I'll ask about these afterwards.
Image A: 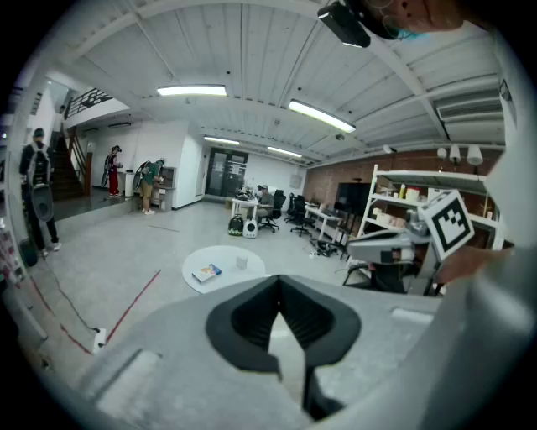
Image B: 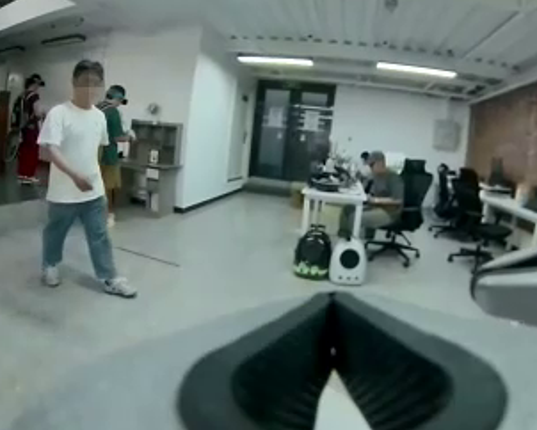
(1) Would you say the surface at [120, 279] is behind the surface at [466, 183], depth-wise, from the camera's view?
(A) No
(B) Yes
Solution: (A) No
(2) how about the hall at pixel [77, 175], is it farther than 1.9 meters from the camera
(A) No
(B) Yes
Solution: (A) No
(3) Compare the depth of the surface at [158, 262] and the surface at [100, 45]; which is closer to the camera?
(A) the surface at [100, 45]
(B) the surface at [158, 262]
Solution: (B) the surface at [158, 262]
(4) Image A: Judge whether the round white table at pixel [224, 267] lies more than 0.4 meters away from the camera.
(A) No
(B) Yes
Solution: (B) Yes
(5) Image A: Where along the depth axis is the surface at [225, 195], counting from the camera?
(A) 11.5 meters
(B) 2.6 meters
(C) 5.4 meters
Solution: (C) 5.4 meters
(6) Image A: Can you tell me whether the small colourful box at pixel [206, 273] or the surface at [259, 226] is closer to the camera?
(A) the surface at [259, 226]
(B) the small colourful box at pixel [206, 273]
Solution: (B) the small colourful box at pixel [206, 273]
